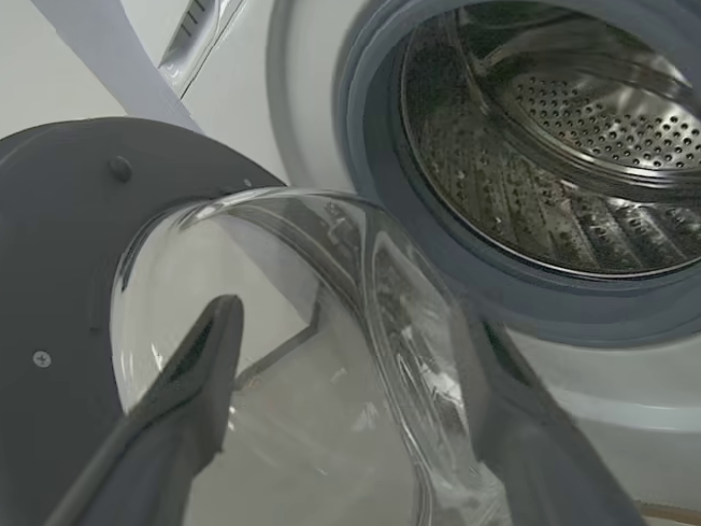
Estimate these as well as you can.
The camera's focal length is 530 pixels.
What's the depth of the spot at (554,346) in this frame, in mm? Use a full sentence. The estimated depth of the spot at (554,346) from the camera is 477 millimeters.
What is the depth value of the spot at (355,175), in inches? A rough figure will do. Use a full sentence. Seen from the camera, the spot at (355,175) lies at a depth of 19 inches.
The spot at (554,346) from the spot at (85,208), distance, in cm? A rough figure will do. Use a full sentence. The vector from the spot at (554,346) to the spot at (85,208) has a length of 39 centimeters.
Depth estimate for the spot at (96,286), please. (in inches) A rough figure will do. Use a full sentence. Along the camera's viewing axis, the spot at (96,286) is 10 inches out.
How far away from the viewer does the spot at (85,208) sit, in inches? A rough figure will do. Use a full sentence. The spot at (85,208) lies at roughly 10 inches from the camera.
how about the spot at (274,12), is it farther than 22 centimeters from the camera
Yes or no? Yes.
